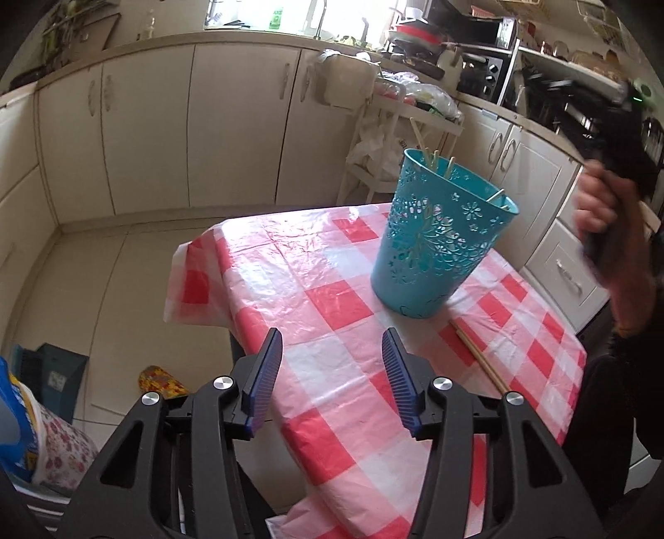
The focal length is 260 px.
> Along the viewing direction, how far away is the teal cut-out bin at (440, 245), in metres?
0.207 m.
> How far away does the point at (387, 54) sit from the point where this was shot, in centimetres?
91.7 cm.
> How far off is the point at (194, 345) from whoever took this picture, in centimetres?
61.9 cm.
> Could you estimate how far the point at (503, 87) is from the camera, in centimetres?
78.7 cm.
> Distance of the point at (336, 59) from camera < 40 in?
Yes.
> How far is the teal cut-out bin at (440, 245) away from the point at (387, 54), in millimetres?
1285 mm.
